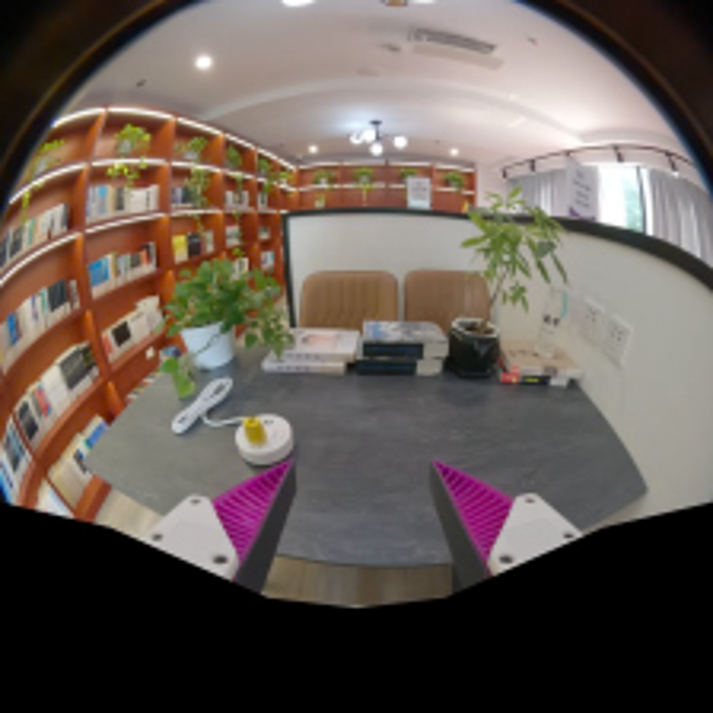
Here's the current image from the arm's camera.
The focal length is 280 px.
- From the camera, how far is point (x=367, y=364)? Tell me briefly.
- The camera sees point (x=367, y=364) at a depth of 26.0 inches.
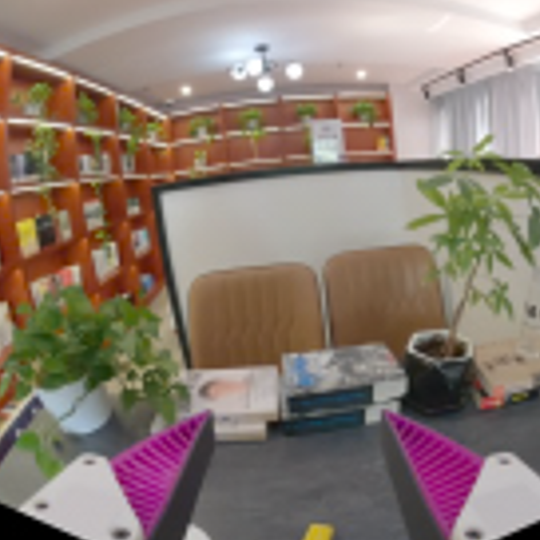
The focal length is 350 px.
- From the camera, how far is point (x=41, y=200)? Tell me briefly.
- The camera sees point (x=41, y=200) at a depth of 82.0 inches.
